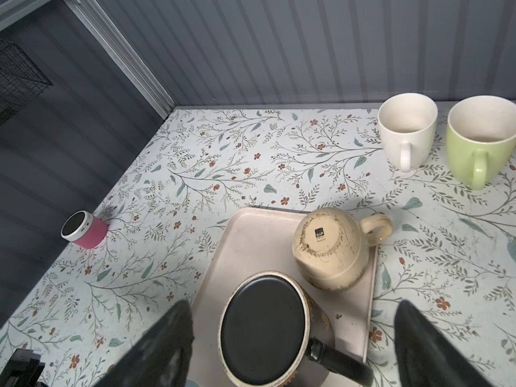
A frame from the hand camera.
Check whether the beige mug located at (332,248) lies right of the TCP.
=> yep
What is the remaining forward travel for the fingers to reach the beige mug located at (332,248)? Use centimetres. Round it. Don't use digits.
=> eighteen centimetres
